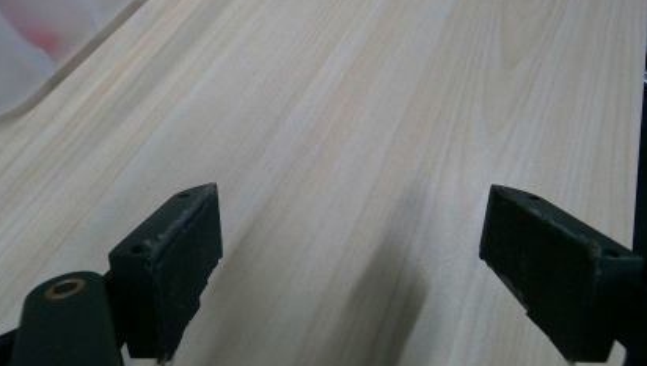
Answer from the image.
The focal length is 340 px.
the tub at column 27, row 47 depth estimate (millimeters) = 108
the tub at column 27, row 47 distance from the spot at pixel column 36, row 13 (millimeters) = 11
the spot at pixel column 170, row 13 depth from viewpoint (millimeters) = 149
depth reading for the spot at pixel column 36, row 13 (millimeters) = 104
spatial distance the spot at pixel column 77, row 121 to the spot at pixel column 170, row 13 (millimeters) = 62
